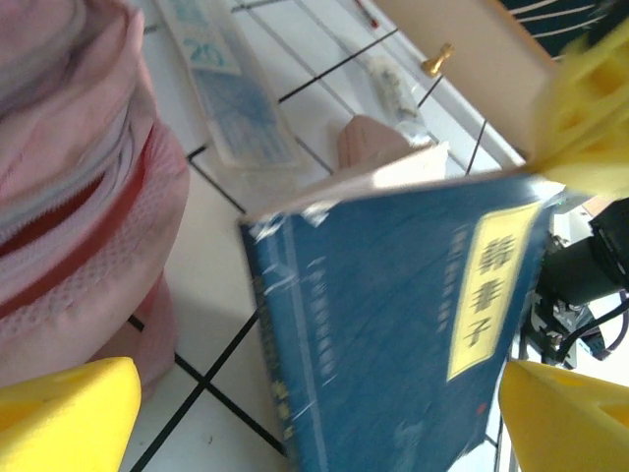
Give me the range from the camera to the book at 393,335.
15.2 cm.

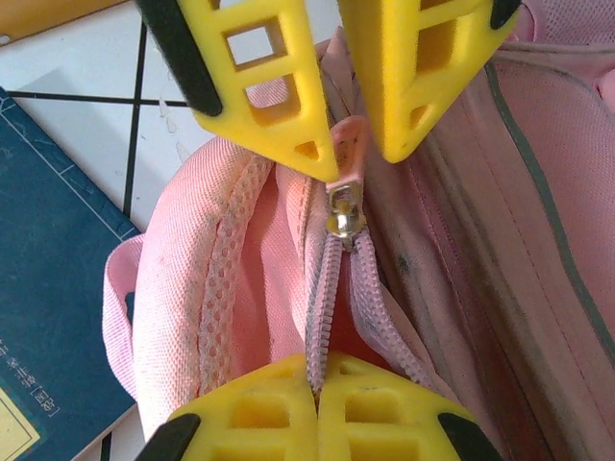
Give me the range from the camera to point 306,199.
9.7 cm.

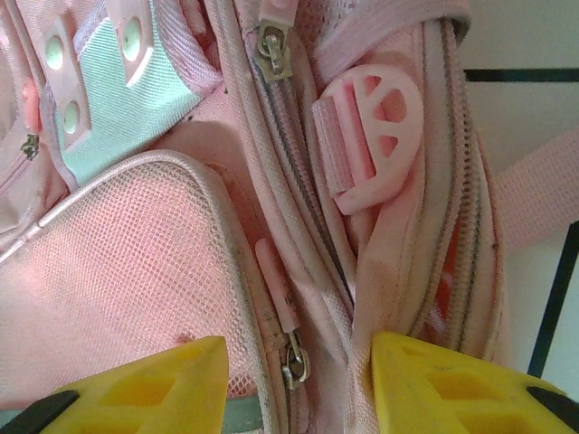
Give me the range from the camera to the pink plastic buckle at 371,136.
9.1 cm.

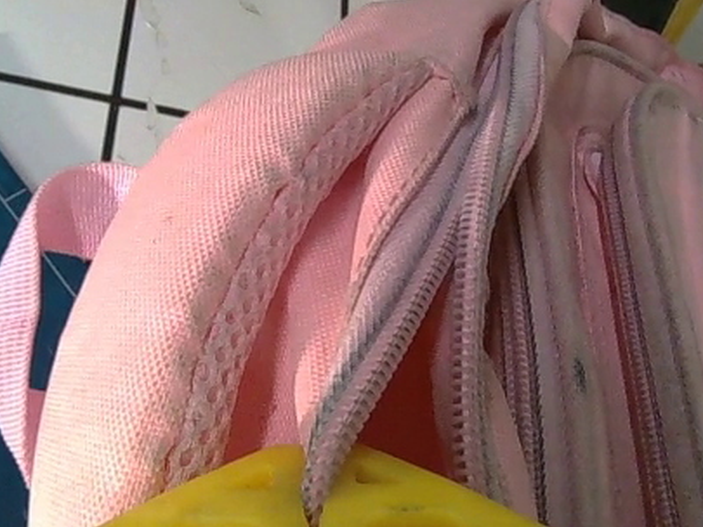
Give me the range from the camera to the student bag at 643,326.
14.6 cm.

